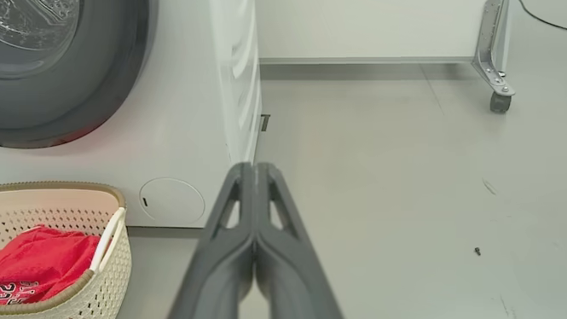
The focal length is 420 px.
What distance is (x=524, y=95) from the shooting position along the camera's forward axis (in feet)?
3.533

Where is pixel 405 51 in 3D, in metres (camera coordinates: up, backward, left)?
(0.278, -1.130, -0.308)

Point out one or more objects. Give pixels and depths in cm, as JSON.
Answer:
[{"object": "wheeled white partition", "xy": [492, 2], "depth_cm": 104.1}, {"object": "red clothes", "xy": [27, 265], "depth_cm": 51.9}, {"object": "white washing machine", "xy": [212, 43], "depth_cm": 51.2}]

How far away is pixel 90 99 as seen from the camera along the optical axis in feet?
1.615

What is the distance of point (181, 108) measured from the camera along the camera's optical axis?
562 millimetres

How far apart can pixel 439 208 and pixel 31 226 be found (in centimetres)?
68.4

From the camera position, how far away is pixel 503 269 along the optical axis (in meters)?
0.643

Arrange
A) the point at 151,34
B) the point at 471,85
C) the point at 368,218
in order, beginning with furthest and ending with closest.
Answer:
the point at 471,85 → the point at 368,218 → the point at 151,34

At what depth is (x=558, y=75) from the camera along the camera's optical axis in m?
1.155

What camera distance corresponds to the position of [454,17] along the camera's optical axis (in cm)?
106.9

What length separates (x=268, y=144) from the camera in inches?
37.98

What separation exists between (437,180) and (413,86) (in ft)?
1.352

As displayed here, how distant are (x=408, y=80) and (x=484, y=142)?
0.335 m

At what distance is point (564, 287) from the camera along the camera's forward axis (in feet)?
2.011

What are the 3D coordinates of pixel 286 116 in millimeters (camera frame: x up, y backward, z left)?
(109, -1072, -2)

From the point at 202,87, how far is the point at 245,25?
0.934 ft

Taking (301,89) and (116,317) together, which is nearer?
(116,317)

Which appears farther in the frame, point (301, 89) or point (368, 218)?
point (301, 89)
